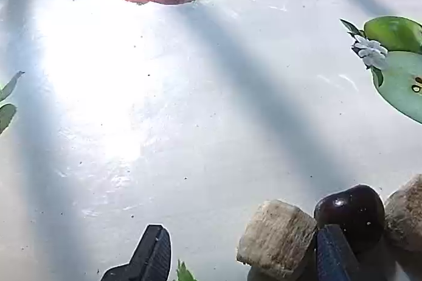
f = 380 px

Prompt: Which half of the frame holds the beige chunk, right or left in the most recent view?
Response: right

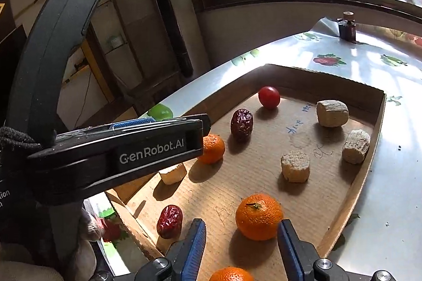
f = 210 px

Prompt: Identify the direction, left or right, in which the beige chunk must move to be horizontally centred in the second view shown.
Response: left

